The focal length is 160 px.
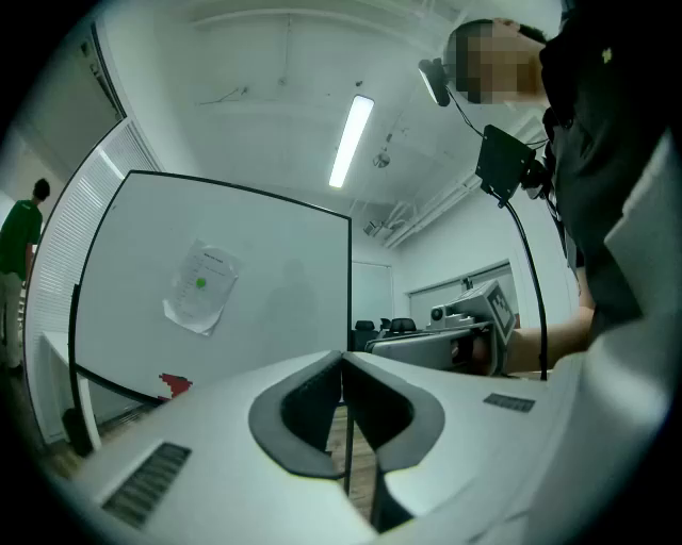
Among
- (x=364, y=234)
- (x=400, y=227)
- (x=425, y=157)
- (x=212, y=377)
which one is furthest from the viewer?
(x=364, y=234)

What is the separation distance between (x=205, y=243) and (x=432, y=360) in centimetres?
68.9

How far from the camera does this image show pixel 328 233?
2.402 ft

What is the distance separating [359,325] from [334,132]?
3056 millimetres

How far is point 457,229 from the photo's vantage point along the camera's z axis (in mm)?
2359

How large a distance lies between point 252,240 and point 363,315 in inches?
112.36

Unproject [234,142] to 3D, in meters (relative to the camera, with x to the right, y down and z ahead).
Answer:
(-1.688, -2.085, 1.878)

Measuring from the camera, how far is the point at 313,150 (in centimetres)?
220.5

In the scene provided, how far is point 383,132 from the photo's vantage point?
1789 millimetres

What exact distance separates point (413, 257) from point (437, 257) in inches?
25.36

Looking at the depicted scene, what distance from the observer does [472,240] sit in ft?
6.851

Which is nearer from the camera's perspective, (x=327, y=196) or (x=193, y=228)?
(x=193, y=228)

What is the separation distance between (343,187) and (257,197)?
103.76 inches

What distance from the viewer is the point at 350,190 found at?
114.12 inches

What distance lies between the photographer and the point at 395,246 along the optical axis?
3857 mm

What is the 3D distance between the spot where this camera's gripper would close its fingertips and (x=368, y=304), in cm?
321.0

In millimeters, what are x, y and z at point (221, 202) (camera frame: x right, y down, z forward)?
(-479, -278, 531)

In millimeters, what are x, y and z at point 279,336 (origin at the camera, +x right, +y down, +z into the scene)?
(-210, 227, 517)

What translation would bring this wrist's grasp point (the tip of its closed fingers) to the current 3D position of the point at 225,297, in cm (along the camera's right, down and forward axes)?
(-39.0, 3.3, 35.6)

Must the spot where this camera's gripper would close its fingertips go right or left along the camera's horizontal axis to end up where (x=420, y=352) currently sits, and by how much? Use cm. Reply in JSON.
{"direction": "right", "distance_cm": 6.2}

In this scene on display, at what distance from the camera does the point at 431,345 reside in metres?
0.124

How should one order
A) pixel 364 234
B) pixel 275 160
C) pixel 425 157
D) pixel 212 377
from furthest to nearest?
1. pixel 364 234
2. pixel 275 160
3. pixel 425 157
4. pixel 212 377

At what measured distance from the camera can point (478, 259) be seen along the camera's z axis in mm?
1986

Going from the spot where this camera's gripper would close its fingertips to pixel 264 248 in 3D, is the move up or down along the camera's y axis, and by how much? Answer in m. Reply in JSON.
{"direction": "up", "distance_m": 0.142}

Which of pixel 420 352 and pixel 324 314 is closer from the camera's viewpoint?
pixel 420 352

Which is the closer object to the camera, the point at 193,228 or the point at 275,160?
the point at 193,228

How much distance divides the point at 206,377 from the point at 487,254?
3023mm
